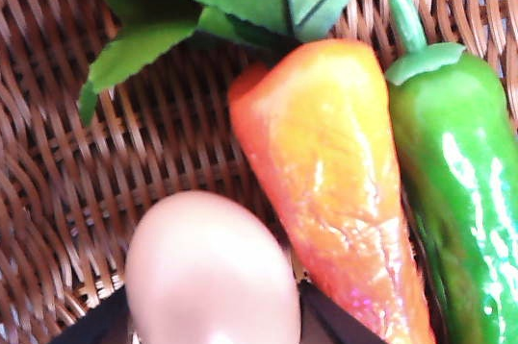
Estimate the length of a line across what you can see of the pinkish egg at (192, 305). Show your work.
Real span ≈ 3.9 cm
Endpoints: (136, 324), (291, 273)
Apparent span = √((291 - 136)² + (324 - 273)²) = 163 px
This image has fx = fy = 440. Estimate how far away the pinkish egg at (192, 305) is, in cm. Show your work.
Depth = focal length × real span / apparent span = 440 × 3.9 / 163 = 10.5 cm
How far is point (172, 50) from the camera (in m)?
0.129
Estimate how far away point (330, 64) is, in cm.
9.5
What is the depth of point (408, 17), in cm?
10.8
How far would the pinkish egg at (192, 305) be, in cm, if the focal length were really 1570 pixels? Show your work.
Depth = focal length × real span / apparent span = 1570 × 3.9 / 163 = 37.6 cm
